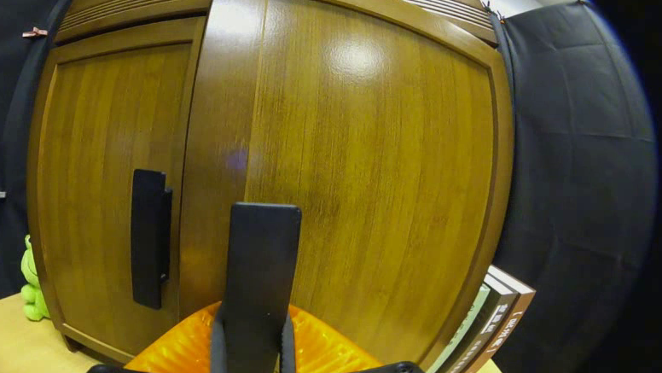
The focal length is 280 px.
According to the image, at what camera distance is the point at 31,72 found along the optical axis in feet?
1.39

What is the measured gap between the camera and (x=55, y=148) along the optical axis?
19.2 centimetres

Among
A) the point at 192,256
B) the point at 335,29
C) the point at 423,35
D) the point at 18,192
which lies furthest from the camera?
the point at 18,192

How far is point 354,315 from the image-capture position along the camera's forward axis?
191 millimetres

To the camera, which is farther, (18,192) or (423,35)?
(18,192)

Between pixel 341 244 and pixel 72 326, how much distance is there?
1.415 ft

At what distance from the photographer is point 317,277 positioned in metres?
0.17

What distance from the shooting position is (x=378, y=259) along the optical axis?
18.5 centimetres

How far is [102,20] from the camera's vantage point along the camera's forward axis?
18.4cm

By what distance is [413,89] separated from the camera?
179mm

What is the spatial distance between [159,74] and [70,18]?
0.24 metres

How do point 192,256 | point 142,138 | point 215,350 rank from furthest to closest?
point 142,138
point 192,256
point 215,350

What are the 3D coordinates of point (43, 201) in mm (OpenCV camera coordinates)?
(-344, 25, 196)

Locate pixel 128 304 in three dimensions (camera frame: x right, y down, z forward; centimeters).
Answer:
(-21.8, 15.9, 22.3)

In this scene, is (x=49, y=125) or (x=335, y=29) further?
(x=49, y=125)

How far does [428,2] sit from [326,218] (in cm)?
27.2

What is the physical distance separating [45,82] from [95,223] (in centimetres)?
22.8

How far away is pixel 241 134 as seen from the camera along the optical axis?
138 mm

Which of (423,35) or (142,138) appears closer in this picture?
(423,35)

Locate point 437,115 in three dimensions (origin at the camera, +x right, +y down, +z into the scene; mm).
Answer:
(82, -57, 188)

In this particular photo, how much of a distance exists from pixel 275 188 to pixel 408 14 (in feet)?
0.58

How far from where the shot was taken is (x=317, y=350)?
3.56 inches

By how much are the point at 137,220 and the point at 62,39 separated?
0.31 metres
